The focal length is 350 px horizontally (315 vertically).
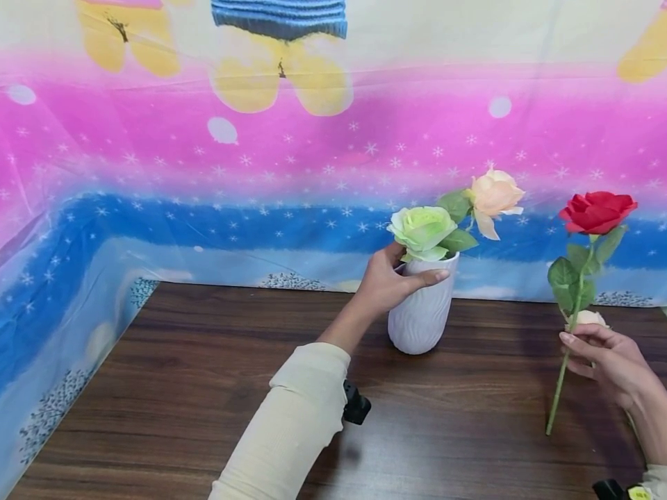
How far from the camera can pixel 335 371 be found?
1.172 feet

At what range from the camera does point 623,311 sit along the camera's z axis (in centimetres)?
64.8

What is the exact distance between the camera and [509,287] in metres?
0.643

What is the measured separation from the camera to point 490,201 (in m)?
0.403

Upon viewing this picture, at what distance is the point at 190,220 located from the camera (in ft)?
1.963

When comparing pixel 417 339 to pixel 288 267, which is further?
pixel 288 267

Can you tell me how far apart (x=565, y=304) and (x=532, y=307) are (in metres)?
0.238

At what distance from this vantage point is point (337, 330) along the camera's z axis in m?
0.389

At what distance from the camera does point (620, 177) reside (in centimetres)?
47.2

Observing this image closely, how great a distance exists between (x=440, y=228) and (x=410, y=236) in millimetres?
37

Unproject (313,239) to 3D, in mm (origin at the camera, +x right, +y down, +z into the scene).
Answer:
(-35, -21, 620)

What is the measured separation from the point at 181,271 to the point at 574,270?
0.676 meters

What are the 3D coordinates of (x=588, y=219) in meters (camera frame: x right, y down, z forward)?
(0.305, -0.040, 0.395)

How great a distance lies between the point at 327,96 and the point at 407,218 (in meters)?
0.192

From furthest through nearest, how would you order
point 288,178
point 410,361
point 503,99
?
point 410,361, point 288,178, point 503,99

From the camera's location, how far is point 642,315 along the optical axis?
2.084 feet

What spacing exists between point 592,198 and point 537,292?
1.013 ft

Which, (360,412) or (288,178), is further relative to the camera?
(288,178)

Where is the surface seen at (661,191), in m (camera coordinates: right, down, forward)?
(0.483, -0.096, 0.478)

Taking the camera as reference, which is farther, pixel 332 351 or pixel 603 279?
pixel 603 279

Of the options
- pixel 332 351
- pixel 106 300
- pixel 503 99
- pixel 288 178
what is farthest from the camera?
pixel 106 300

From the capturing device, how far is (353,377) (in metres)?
0.557

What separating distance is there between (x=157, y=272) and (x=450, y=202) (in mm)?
588
